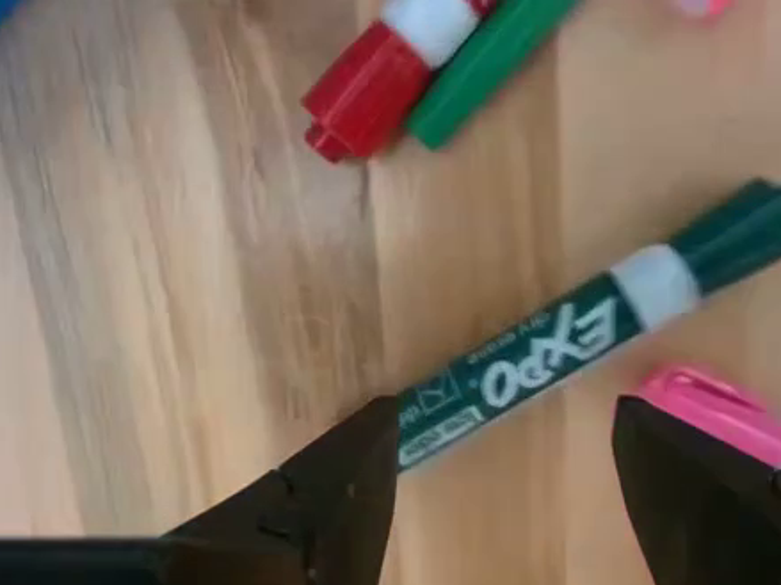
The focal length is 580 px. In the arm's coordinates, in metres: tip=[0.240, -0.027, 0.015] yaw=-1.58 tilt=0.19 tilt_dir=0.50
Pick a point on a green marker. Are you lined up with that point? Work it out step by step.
Green marker: at (598, 347)
Spot straight below the gripper: (511, 402)
Offset right in the image: about 0.018 m
Offset up in the image: about 0.012 m
Image right, in the arm's axes = (cos(yaw), sin(yaw)) = (cos(-1.58), sin(-1.58)) = (-0.009, -1.000)
Image up, in the arm's axes = (-sin(yaw), cos(yaw)) = (1.000, -0.009)
Move = offset right * image right + offset up * image up = 0.018 * (-0.009, -1.000) + 0.012 * (1.000, -0.009) = (0.012, -0.018) m
Target = tip + move = (0.240, -0.027) + (0.012, -0.018) = (0.252, -0.045) m
Length of the move = sqrt(0.012^2 + (-0.018)^2) = 0.022 m
Lined up (within 0.02 m)? 0.022 >= 0.02, so no
